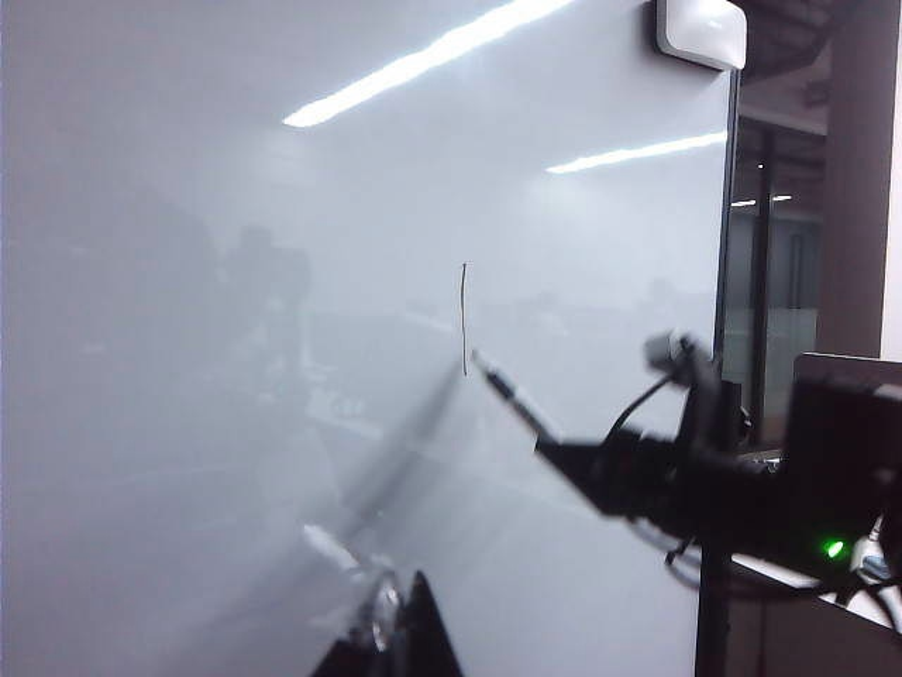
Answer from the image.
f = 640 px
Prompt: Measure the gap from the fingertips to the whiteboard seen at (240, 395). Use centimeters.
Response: Roughly 39 cm.

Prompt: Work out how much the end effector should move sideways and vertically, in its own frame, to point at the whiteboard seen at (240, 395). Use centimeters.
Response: Left: 15 cm, down: 17 cm.

